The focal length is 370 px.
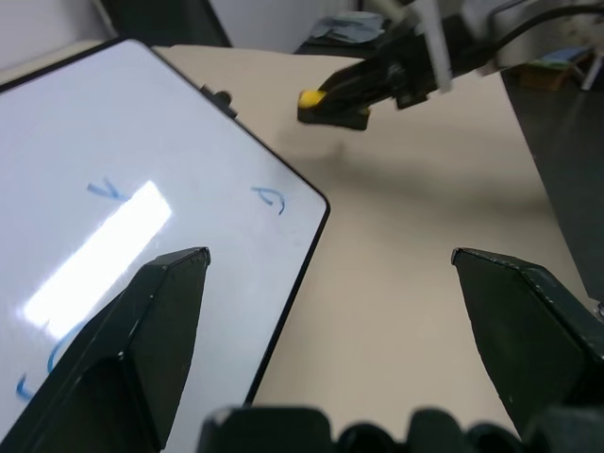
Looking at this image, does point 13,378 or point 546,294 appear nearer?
point 546,294

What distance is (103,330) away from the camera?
62 millimetres

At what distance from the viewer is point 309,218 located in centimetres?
28.0

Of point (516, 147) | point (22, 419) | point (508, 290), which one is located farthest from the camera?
point (516, 147)

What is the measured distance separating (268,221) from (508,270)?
0.634 feet

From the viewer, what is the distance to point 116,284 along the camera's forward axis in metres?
0.181

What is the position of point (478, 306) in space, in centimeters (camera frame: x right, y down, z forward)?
(4.3, 1.9, 9.2)

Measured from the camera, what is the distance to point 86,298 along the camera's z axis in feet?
0.561

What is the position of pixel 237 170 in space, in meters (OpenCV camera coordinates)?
(-0.047, -0.041, 0.265)

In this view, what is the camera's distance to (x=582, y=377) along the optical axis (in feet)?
0.194

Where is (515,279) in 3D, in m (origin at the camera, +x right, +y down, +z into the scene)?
(0.042, 0.010, 0.075)

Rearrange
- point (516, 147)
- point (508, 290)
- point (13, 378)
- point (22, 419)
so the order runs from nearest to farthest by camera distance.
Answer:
point (22, 419), point (508, 290), point (13, 378), point (516, 147)

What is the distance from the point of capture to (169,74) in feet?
0.913

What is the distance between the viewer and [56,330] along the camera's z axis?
160 millimetres

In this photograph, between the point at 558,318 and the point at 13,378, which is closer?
the point at 558,318

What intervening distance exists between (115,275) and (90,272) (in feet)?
0.037

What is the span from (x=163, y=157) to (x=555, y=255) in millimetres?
297

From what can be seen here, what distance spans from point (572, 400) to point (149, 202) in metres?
0.208

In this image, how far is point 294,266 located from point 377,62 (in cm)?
16.3

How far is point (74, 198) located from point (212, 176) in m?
0.084

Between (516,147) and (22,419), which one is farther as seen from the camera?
(516,147)

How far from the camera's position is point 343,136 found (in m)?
0.421

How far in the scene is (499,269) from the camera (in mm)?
81
